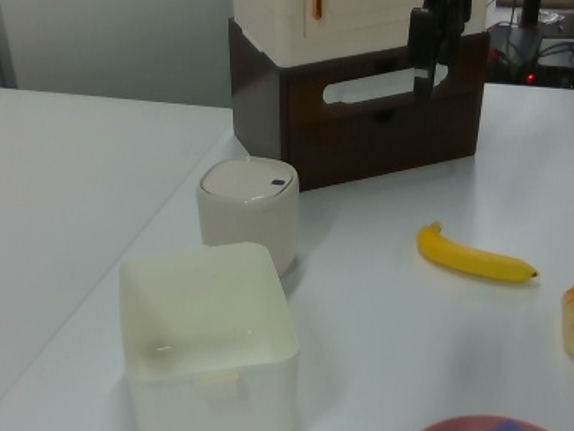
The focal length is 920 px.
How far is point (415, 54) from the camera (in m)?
1.008
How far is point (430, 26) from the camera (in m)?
0.972
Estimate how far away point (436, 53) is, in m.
1.010
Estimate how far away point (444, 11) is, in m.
0.997
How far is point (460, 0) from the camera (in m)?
1.019
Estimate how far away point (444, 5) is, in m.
0.992
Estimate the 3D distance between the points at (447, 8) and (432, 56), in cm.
5.4
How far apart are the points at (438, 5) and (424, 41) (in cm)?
4.3
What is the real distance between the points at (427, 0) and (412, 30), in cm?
3.9
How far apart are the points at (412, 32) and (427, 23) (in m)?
0.019
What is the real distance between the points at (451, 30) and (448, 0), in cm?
8.3
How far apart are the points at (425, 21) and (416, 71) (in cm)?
6.4
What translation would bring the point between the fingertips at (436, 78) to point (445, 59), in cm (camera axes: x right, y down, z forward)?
1.7, -3.1, 2.7
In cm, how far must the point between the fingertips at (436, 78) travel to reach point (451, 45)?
4.9
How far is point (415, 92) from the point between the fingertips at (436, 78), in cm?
5.5
